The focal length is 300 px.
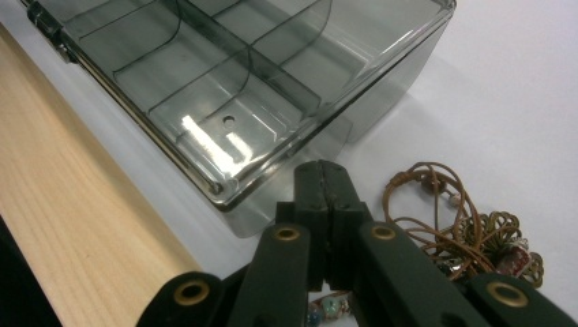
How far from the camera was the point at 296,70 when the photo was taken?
0.529 feet

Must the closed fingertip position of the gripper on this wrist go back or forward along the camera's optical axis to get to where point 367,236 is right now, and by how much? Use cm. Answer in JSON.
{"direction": "back", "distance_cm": 4.6}

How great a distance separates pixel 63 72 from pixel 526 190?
9.41 inches

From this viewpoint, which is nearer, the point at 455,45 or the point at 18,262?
the point at 18,262

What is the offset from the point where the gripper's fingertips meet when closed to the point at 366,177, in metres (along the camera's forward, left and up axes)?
(0.022, -0.026, 0.000)

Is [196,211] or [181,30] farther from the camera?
[181,30]

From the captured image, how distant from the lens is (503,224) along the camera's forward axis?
4.39 inches

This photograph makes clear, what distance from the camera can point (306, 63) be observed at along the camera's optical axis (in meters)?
0.163

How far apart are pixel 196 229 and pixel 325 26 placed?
5.08 inches

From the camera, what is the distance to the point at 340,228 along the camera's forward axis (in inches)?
2.90

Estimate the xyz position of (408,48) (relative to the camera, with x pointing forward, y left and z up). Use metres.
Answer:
(0.108, -0.044, 0.042)

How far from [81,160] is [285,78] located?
11.6 cm

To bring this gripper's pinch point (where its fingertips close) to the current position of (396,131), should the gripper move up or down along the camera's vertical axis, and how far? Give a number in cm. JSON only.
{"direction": "up", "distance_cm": 2.2}

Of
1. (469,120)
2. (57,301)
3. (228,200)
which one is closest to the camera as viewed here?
(228,200)

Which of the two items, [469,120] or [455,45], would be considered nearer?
[469,120]

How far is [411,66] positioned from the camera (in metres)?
0.123

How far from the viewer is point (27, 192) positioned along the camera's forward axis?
0.483 feet

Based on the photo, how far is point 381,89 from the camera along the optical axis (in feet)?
0.371

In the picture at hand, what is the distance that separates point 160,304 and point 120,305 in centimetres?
8.9

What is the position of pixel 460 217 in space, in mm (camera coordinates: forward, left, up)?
(110, -64, -20)

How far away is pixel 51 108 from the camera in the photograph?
17.2cm

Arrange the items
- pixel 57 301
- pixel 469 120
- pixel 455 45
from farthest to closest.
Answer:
pixel 455 45 → pixel 469 120 → pixel 57 301

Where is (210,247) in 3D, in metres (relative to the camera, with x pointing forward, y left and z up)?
(0.116, 0.030, -0.033)

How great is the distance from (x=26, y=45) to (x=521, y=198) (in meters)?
0.269

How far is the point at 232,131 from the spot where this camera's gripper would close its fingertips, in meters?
0.051

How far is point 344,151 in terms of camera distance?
14.0 cm

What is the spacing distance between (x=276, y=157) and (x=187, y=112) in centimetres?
8.0
